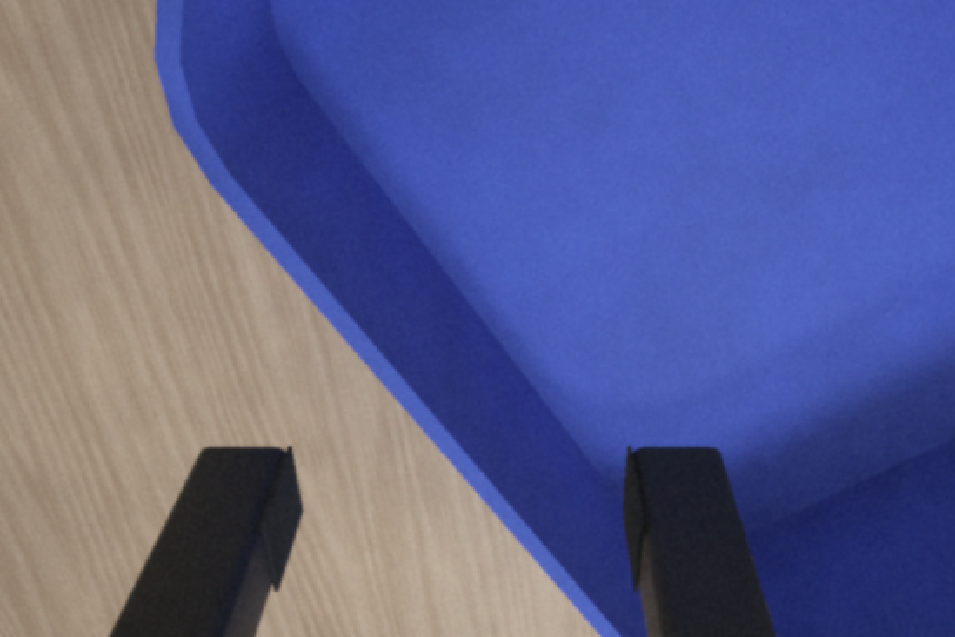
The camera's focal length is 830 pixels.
tool-frame planar TCP move to the bin at (x=715, y=171) - right 0.06 m / up 0.01 m
fingertip-to-pixel (x=936, y=453) lateral offset - right 0.14 m
gap fingertips pixel (x=480, y=406) - 0.07 m
